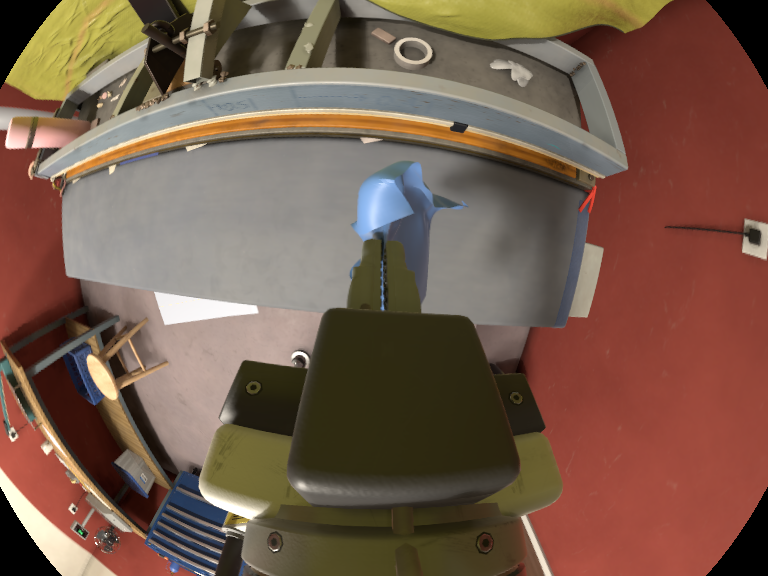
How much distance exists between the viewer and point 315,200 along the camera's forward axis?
0.308 meters

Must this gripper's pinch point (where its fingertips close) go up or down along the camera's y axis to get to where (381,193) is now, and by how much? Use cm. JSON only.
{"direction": "up", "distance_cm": 2.8}

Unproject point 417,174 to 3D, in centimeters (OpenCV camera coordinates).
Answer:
(2.5, -8.4, 17.9)

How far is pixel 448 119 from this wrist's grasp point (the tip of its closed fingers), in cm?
16.7

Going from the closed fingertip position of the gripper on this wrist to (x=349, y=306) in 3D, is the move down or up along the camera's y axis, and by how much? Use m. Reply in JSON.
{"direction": "down", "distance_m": 0.031}

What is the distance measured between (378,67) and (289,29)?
0.161m

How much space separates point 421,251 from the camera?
0.873 ft

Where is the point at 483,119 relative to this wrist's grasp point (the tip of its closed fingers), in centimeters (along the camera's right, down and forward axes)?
(9.8, -14.1, 3.8)

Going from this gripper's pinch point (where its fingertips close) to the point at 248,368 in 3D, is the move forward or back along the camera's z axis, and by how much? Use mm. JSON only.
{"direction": "back", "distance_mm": 107}

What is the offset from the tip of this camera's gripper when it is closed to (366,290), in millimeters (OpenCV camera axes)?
(-7, 25, -55)

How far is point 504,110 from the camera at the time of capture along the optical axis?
18.3 centimetres

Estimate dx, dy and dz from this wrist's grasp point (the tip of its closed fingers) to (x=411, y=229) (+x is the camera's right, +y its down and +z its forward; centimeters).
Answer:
(2.7, -3.1, 7.2)

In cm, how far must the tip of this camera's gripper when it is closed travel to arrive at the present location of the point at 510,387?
12.2

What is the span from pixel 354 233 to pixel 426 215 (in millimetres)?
94

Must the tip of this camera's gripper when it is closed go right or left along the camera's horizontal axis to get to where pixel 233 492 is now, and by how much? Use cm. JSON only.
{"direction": "left", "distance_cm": 2.8}

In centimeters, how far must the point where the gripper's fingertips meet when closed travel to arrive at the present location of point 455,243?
19.2

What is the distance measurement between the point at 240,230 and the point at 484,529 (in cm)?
37.5

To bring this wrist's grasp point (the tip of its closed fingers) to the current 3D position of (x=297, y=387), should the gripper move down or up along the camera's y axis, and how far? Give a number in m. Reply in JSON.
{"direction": "down", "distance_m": 0.048}

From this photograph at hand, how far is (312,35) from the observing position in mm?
168

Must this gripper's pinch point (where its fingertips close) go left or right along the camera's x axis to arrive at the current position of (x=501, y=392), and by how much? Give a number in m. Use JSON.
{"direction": "right", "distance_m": 0.032}
